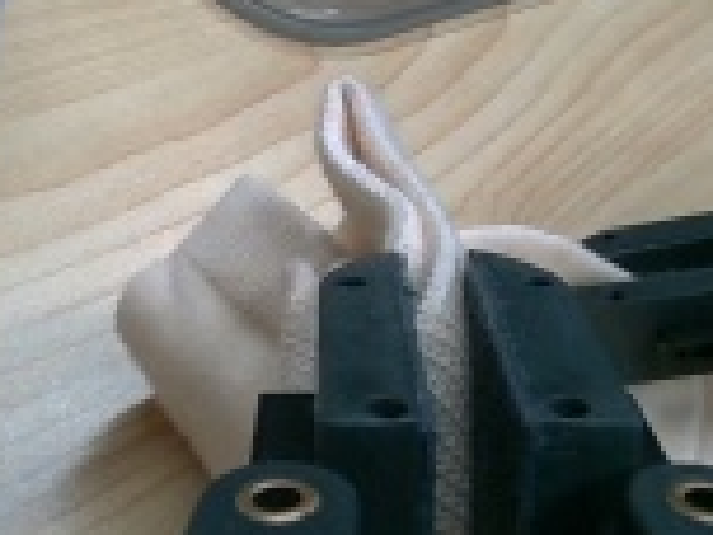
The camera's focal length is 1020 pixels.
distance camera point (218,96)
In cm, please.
24.4 centimeters
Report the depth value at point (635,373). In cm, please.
21.1 centimeters
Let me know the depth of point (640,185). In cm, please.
29.1 centimeters
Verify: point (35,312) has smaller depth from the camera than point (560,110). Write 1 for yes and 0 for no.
1
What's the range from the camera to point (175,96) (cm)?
23.8 centimeters
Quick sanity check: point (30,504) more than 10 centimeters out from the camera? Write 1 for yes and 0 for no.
1
